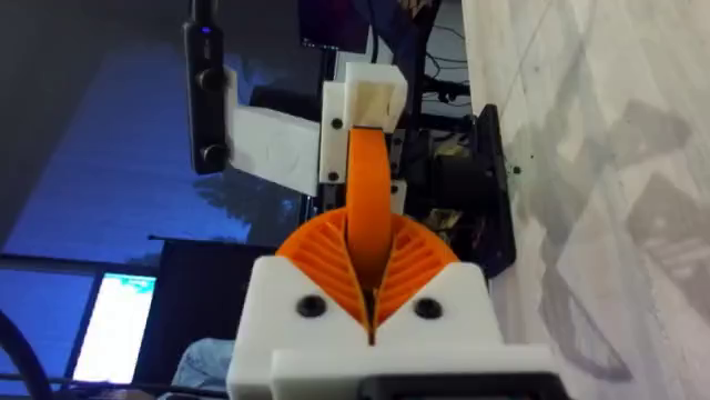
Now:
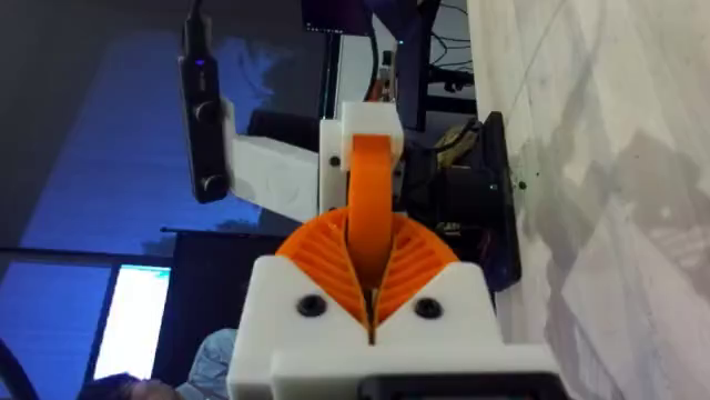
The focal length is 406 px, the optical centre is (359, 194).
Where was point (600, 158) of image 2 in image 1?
[594, 131]
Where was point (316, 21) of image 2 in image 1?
[313, 37]
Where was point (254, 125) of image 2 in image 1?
[256, 97]
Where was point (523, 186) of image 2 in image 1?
[517, 171]
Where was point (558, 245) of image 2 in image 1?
[552, 222]
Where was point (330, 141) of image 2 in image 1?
[332, 104]
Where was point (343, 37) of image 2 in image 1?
[339, 53]
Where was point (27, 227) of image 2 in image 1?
[9, 232]
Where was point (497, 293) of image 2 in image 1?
[492, 280]
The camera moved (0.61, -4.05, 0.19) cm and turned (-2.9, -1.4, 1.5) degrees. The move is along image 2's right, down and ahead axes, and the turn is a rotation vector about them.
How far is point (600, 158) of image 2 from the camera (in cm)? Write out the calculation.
In image 1: (594, 131)
Lens distortion: small
Without the rotation = (594, 131) rotated by (2.9, 1.4, -1.5) degrees = (608, 102)
Parallax in y = 102 − 158 = -56 px
Pixels from centre = 102 − 194 = -92 px
Depth = (focal length × move down − pixels from centre × move ahead) / parallax = (406 × (-4.05) − (-92) × 0.19) / (-56) = (-1644.3 − (-17.48)) / (-56) = -1626.82 / (-56) = 29.1 cm
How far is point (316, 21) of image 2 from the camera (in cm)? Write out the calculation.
In image 1: (313, 37)
Lens distortion: small
Without the rotation = (313, 37) rotated by (2.9, 1.4, -1.5) degrees = (318, 15)
Parallax in y = 15 − 21 = -6 px, too small to triangulate
Estimated depth ≈ 196.7 cm
